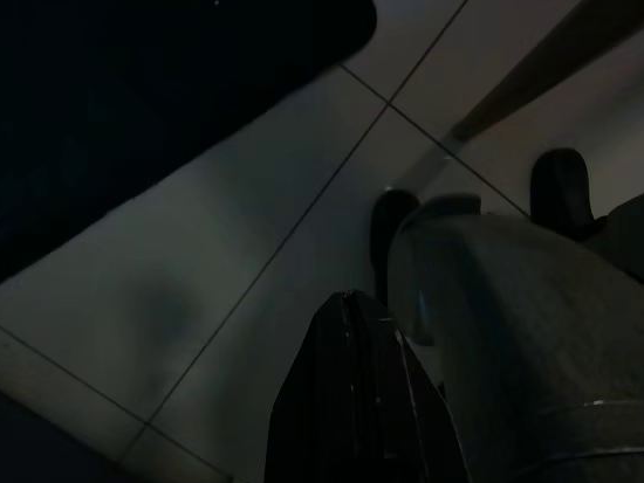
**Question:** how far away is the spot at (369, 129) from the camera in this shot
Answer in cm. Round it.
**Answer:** About 63 centimetres from the camera.

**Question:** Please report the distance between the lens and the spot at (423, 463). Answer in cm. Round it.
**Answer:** 7 centimetres or so.

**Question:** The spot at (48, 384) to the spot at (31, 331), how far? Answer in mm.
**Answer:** The distance is about 83 millimetres.

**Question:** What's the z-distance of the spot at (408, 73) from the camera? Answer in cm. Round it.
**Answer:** About 61 centimetres.

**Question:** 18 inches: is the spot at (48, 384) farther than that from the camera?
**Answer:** yes

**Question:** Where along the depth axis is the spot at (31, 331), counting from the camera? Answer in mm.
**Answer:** It's 666 millimetres away.

